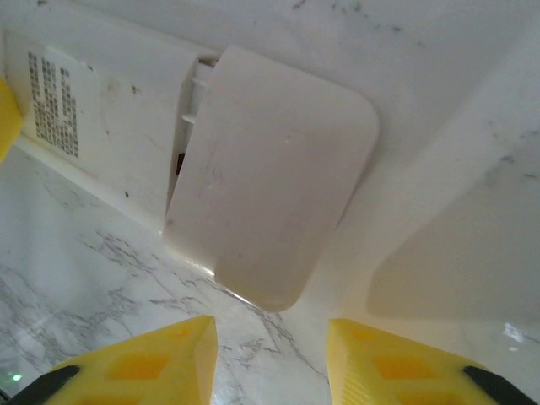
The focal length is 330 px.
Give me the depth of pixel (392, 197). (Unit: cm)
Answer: The depth is 8 cm.
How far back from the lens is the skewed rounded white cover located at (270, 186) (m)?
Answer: Maybe 0.08 m.
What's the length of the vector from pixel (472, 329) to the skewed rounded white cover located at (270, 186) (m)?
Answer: ~0.06 m
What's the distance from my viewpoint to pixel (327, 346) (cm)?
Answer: Looks like 9 cm.
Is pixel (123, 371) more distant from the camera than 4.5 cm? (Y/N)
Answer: Y.
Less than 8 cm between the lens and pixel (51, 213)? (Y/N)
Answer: N.
